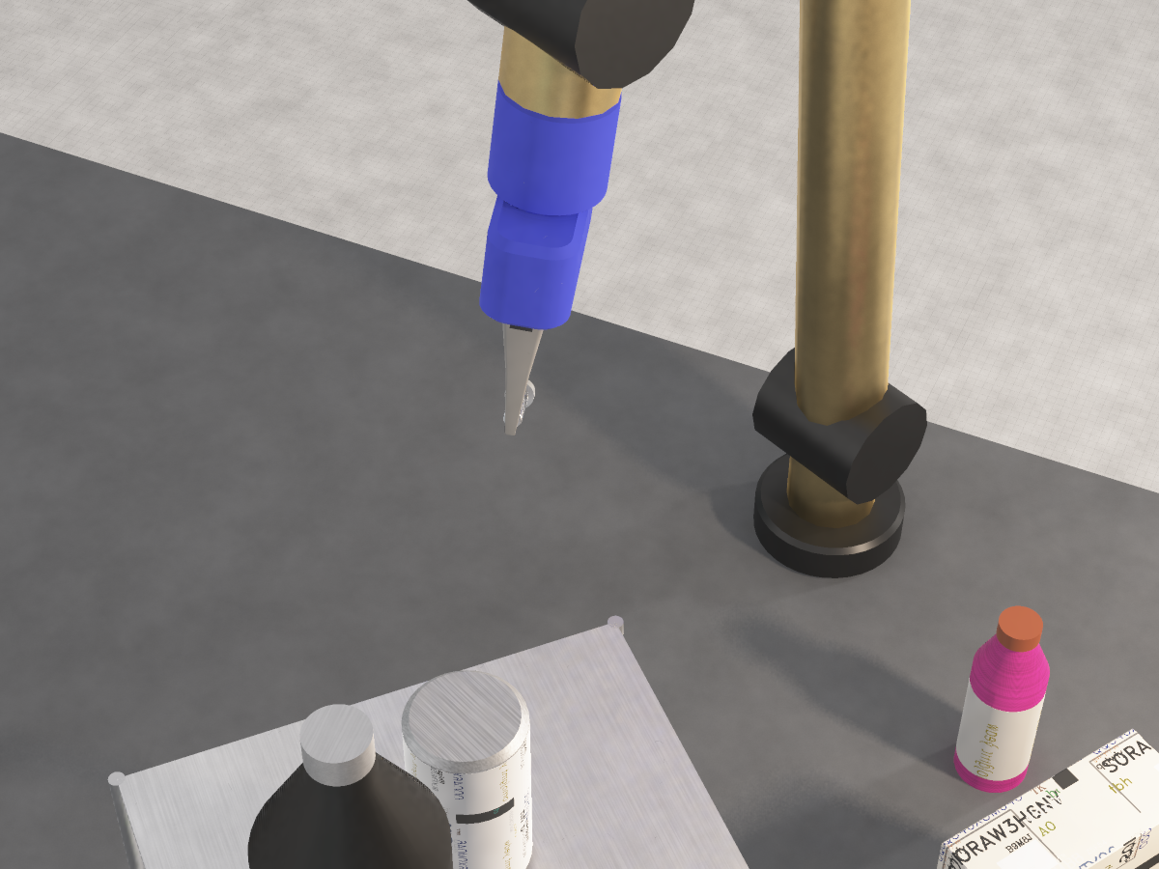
Q: Identify whichever of the bottle at <1003, 704> and the spot at pixel <621, 293> lies farther from the camera.
A: It's the spot at pixel <621, 293>.
Q: How far from the camera would you say the can at <474, 765> is? (in meters)
A: Its depth is about 1.2m.
Q: Depth-wise, the spot at pixel <1019, 761> or the spot at pixel <979, 38>: which comes first?
A: The nearer one is the spot at pixel <1019, 761>.
Q: What distance is the spot at pixel <1037, 646> from the camera at? (in meters)
A: 1.6m from the camera.
Q: Give an estimate of the distance between the can at <474, 765> and the bottle at <1003, 704>. (in meters)
A: Somewhere around 0.5m.
Q: i need the depth for the spot at pixel <63, 76>
(in meters)
A: Looks like 3.6m.
Q: What is the direct line distance between the spot at pixel <988, 805> and the spot at pixel <979, 38>? (in meters)
A: ~2.3m
Q: How much distance separates the camera from the spot at pixel <988, 805>? (in meters)
A: Roughly 1.7m.
